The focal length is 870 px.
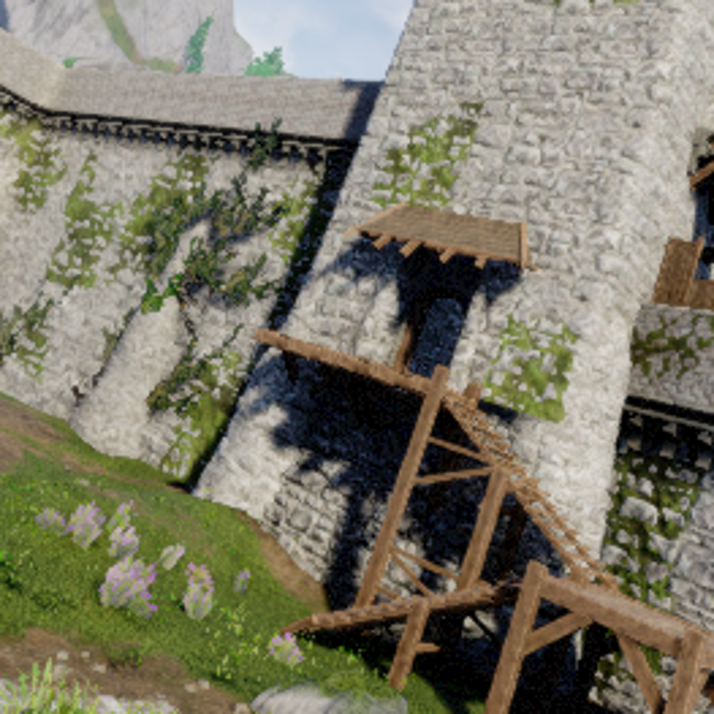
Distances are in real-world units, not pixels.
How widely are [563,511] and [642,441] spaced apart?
343cm

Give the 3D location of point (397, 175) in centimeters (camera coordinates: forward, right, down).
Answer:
(2660, 130, -580)

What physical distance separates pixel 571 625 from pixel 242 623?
7121 millimetres

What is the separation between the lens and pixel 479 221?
24277 mm

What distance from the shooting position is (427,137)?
26307 millimetres

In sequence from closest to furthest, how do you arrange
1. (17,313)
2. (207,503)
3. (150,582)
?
1. (150,582)
2. (207,503)
3. (17,313)

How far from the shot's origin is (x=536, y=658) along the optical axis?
67.6ft

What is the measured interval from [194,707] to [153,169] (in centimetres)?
2899

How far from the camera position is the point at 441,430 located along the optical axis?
2301 centimetres

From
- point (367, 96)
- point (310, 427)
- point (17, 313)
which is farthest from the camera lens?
point (17, 313)

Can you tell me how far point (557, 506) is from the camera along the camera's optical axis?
830 inches

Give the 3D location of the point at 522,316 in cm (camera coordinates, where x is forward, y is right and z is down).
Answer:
(2284, 439, -120)

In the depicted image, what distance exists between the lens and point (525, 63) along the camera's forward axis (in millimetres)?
24873

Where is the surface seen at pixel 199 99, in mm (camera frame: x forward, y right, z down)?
(37725, -7010, -11669)

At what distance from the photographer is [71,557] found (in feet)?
58.9

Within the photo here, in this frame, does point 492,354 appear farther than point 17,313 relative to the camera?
No

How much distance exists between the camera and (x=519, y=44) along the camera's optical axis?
25.2 m

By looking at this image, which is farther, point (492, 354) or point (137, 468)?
point (137, 468)

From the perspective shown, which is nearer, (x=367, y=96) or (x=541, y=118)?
(x=541, y=118)

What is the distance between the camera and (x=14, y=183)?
45.3m

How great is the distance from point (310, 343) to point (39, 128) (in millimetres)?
28733

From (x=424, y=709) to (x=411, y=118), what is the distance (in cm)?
1695

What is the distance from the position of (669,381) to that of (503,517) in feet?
18.0
